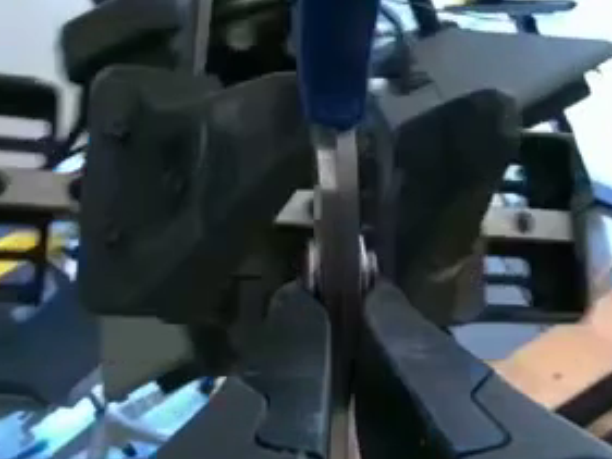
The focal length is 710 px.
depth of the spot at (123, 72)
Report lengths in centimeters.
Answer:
Seen from the camera, the spot at (123, 72) lies at a depth of 15.8 cm.
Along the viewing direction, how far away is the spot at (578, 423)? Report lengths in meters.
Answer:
The camera is separated from the spot at (578, 423) by 0.642 m.
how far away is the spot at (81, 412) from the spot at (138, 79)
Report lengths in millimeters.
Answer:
The distance separating the spot at (138, 79) and the spot at (81, 412) is roughly 2290 mm.
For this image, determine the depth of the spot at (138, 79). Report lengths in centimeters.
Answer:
From the lens, the spot at (138, 79) is about 15.7 cm away.
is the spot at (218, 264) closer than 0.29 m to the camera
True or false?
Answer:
True
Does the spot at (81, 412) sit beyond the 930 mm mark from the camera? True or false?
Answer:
True
